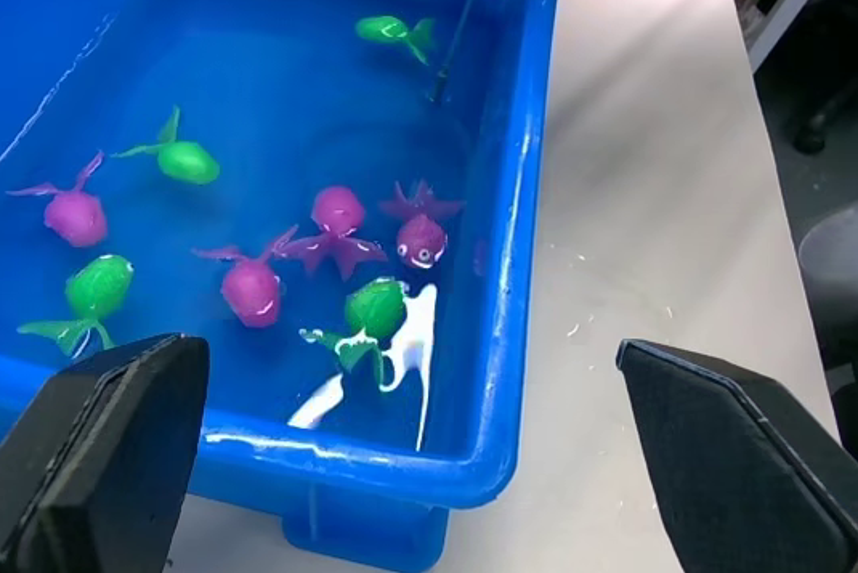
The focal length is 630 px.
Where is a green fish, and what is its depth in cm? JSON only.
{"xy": [98, 291], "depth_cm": 19.1}
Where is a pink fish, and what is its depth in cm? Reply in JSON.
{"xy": [72, 214], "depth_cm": 20.4}
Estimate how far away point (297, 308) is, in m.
0.21
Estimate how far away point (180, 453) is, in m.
0.09
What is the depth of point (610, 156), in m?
0.30
